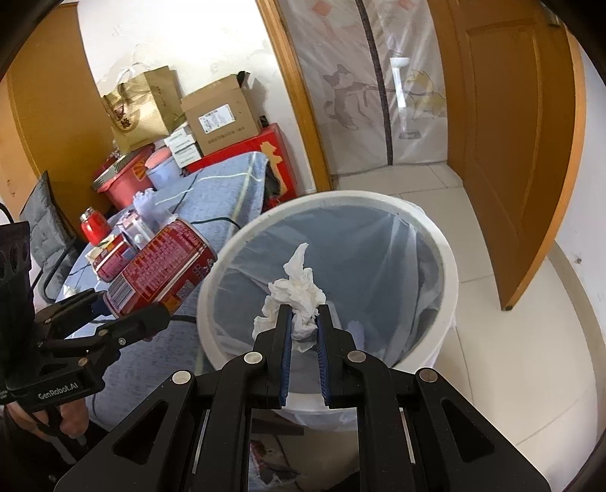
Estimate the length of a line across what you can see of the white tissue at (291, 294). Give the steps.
True size ≈ 2.8 cm
Endpoints: (268, 286), (317, 305)
Size in pixels = sqrt((317 - 268)^2 + (305 - 286)^2) = 53 px
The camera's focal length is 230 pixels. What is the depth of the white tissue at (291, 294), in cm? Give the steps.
Depth = focal length * true size / size in pixels = 230 * 2.8 / 53 = 12.2 cm
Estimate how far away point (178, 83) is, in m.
0.719
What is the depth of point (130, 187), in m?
0.800
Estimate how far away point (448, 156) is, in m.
1.152
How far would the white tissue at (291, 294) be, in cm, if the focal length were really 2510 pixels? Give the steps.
Depth = focal length * true size / size in pixels = 2510 * 2.8 / 53 = 132.6 cm
